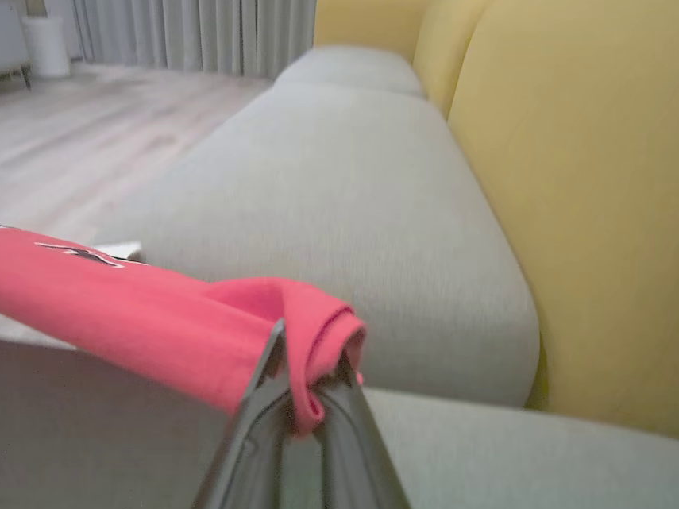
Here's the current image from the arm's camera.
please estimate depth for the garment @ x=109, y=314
127 millimeters

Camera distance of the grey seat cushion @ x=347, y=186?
582 millimeters

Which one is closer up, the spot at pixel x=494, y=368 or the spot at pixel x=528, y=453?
the spot at pixel x=528, y=453

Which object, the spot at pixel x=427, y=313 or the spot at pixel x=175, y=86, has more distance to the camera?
the spot at pixel x=175, y=86

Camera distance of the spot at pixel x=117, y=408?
219 millimeters

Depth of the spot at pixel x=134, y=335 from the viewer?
123 millimeters

